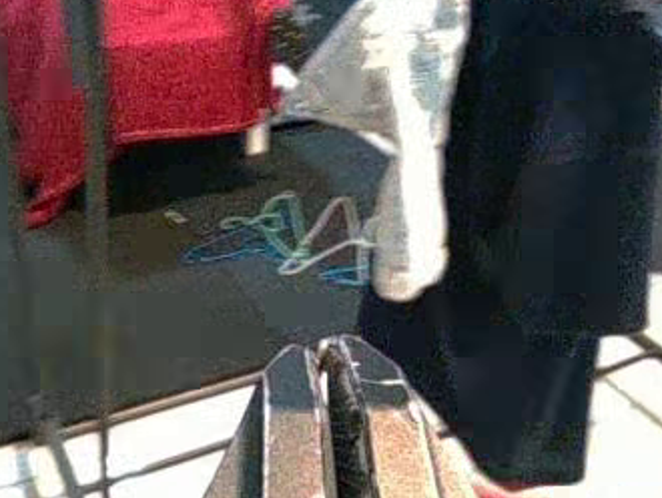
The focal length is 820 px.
Operator: Estimate depth: the point at x=430, y=442. Report lengths in m. Return JSON.
Robot: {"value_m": 0.084}
Operator: Estimate depth: the point at x=101, y=49. Report lengths in m. Return JSON.
Robot: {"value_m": 0.623}
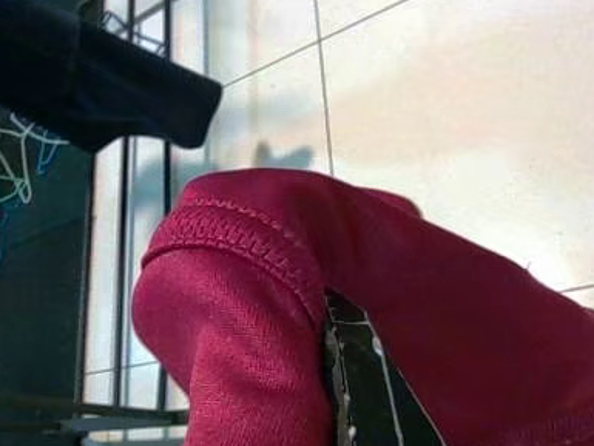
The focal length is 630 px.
Operator: Estimate depth: the point at x=210, y=398. Report lengths in m. Return JSON.
Robot: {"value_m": 0.073}
Operator: Estimate depth: the point at x=593, y=39. Report lengths in m. Return JSON.
Robot: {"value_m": 0.903}
